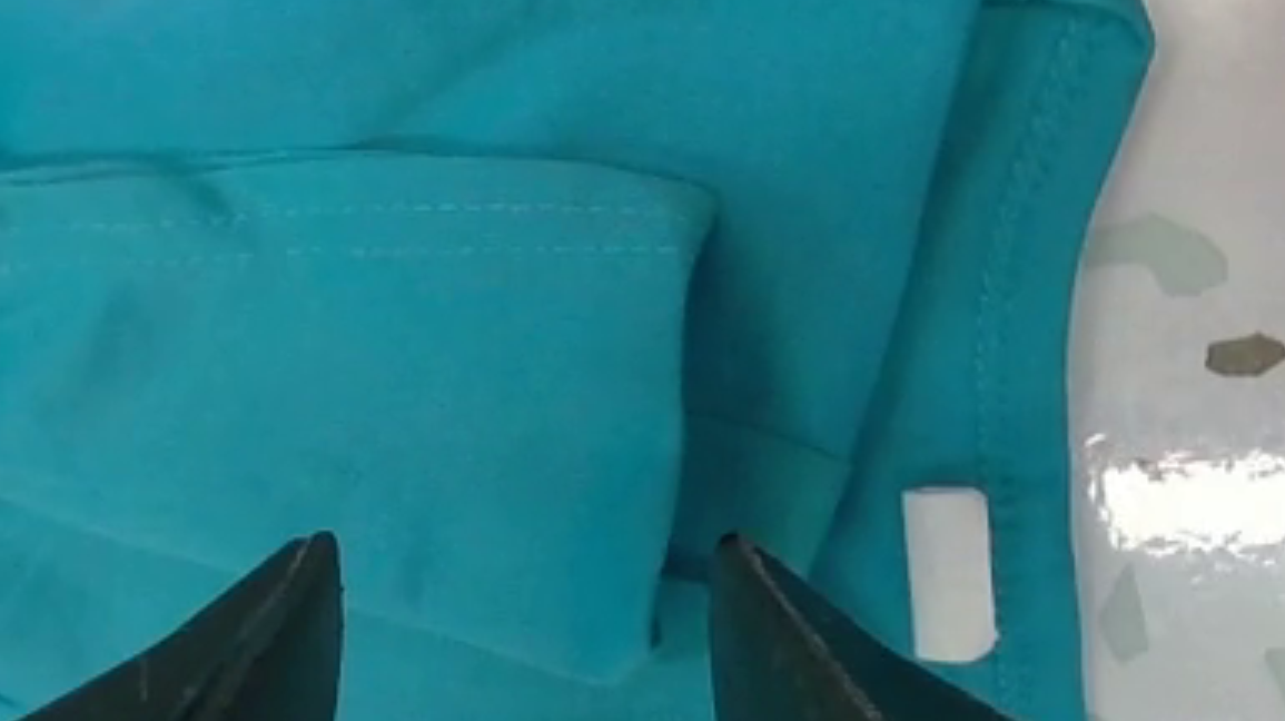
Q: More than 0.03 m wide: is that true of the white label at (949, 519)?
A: no
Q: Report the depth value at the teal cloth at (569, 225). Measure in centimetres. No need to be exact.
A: 19 cm or so.
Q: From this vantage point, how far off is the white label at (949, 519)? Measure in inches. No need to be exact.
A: It's 8 in away.
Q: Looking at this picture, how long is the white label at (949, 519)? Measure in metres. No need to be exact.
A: Best guess, 0.03 m.
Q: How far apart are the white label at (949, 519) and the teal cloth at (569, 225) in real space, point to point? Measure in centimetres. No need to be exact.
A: I get 7 cm.
